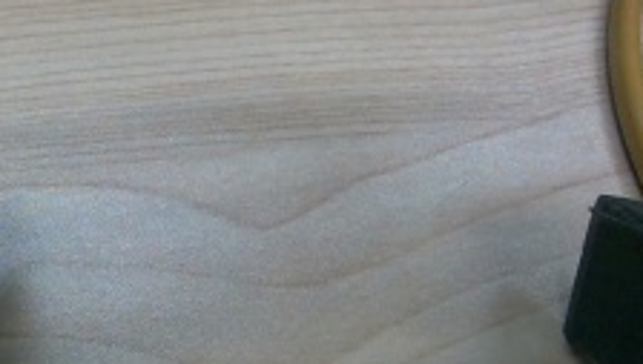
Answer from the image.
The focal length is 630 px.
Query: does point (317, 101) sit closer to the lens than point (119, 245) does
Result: Nope
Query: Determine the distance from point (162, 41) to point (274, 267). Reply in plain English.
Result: The real-world distance between point (162, 41) and point (274, 267) is approximately 0.058 metres.
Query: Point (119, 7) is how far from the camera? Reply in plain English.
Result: The estimated depth of point (119, 7) from the camera is 0.141 metres.
